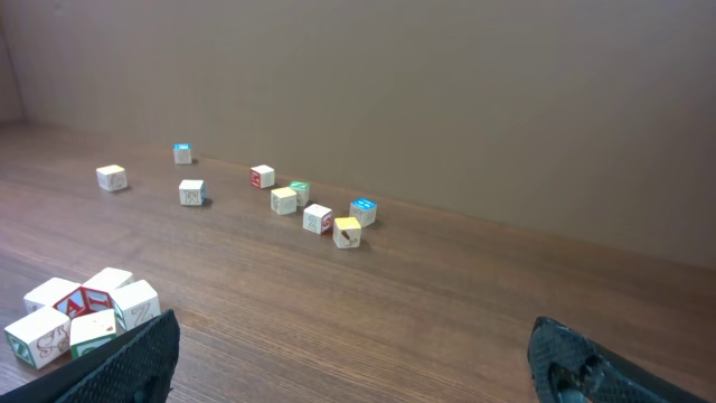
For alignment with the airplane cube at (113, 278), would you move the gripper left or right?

Left

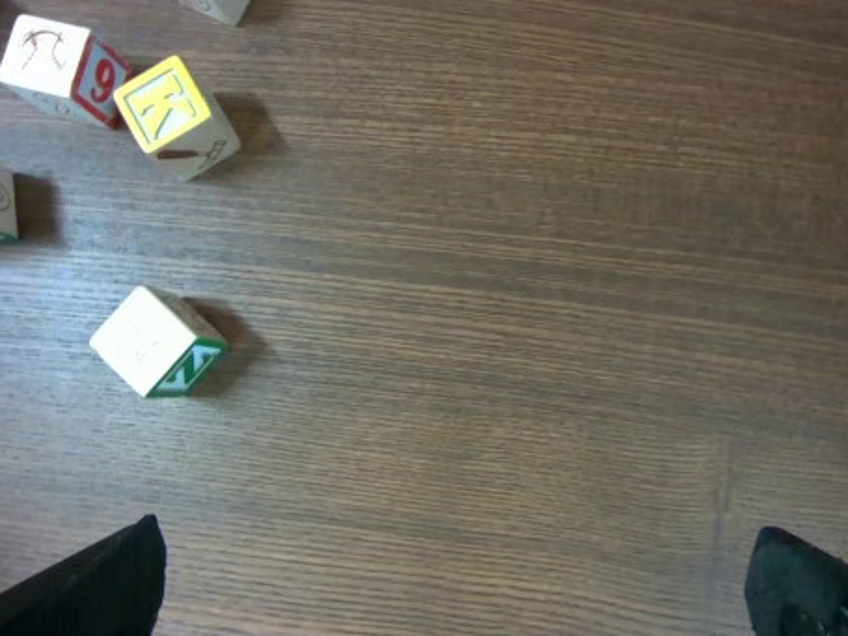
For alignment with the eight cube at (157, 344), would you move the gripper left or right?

Left

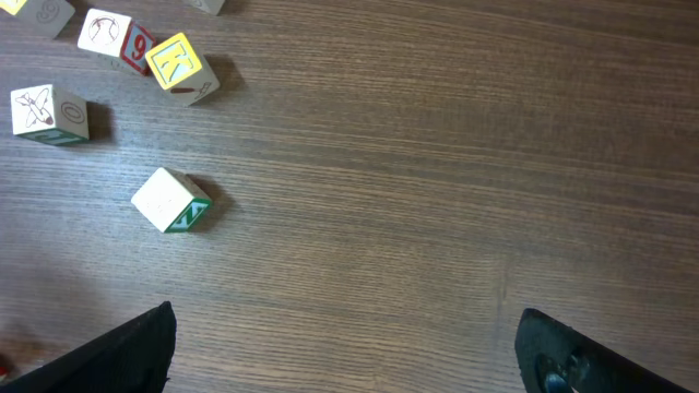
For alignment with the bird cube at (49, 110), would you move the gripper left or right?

Left

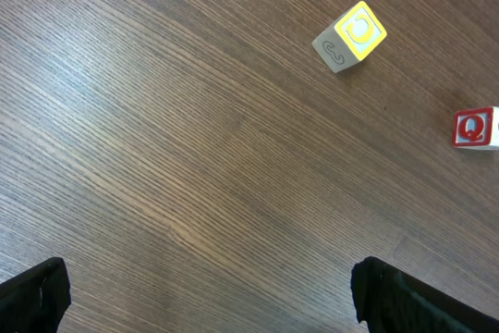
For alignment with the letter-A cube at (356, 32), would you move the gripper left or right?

Right

